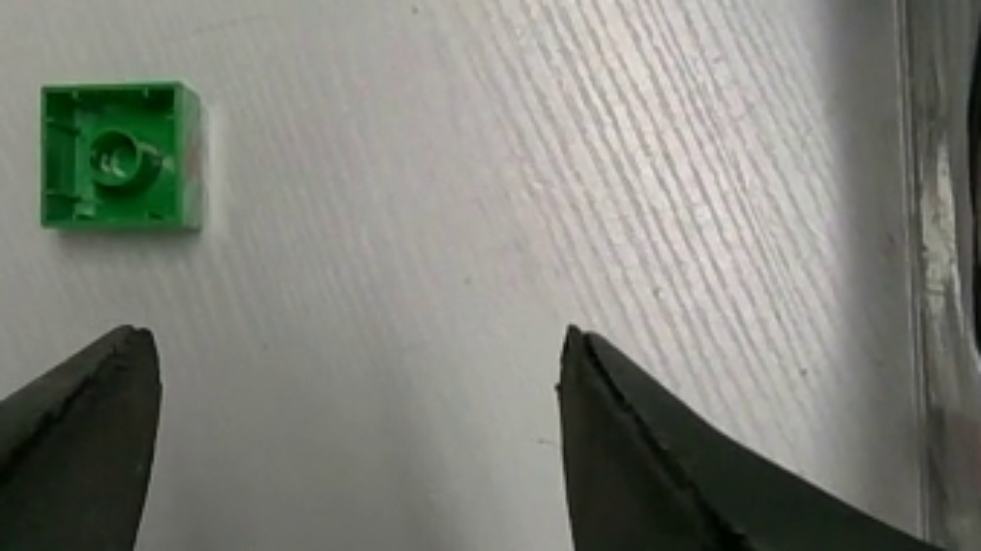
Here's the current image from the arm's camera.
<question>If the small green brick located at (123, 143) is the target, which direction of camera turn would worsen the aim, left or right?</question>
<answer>right</answer>
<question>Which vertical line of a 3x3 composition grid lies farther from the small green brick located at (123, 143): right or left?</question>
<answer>right</answer>
